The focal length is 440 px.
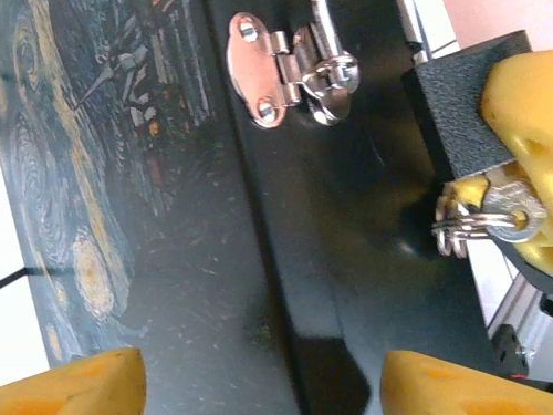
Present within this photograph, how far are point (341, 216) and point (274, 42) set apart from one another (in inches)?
1.61

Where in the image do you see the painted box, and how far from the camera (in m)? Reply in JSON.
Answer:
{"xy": [126, 220], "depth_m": 0.120}

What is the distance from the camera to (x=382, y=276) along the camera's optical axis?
10.9cm

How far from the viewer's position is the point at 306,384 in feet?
0.286

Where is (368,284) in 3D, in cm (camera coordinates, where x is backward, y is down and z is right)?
(-10.5, 1.8, 2.2)

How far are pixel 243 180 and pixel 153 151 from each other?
1.18 inches

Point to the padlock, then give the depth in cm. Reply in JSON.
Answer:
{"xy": [449, 110], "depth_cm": 10.5}

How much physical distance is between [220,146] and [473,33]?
628 millimetres

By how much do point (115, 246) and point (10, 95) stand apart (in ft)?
0.318

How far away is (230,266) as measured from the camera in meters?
0.091

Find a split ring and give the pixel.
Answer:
(456, 235)

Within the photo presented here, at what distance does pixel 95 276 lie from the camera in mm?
144

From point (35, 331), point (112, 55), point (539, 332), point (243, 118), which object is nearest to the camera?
point (243, 118)

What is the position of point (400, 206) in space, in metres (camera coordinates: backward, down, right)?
(-0.118, 0.000, 0.033)

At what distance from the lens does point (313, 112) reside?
0.100 metres

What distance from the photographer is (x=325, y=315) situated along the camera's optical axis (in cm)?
9.3

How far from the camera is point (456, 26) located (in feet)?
1.990

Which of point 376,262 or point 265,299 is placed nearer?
point 265,299

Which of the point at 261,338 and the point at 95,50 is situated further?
the point at 95,50

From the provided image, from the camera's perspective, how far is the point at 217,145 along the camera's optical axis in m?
0.087
